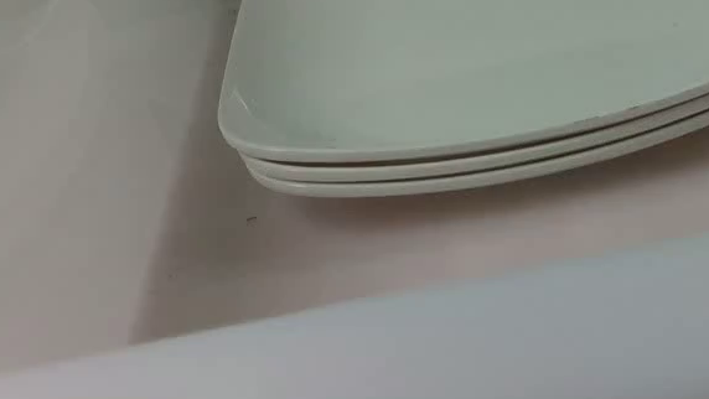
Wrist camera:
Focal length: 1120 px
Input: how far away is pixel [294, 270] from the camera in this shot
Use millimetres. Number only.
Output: 398
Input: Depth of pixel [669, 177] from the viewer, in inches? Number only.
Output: 15.2
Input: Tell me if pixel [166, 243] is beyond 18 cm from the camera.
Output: yes
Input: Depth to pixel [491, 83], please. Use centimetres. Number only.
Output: 42.7
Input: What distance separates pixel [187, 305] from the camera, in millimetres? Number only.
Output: 405
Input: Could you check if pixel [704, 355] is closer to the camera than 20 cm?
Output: yes
